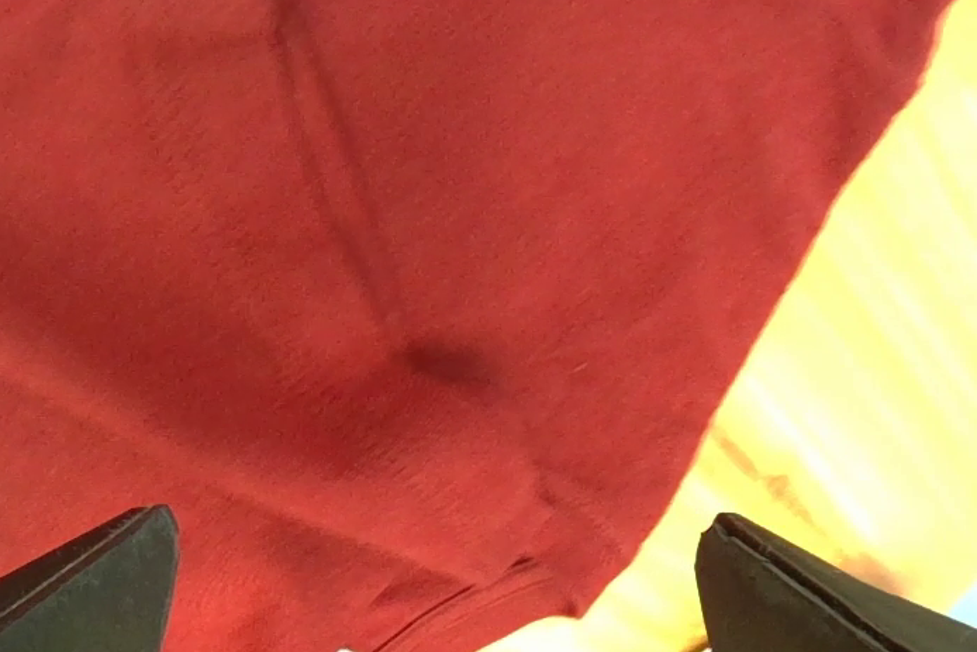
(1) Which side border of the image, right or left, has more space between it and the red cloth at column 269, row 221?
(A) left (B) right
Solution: (B) right
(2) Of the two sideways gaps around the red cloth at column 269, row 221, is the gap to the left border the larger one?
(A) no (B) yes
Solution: (A) no
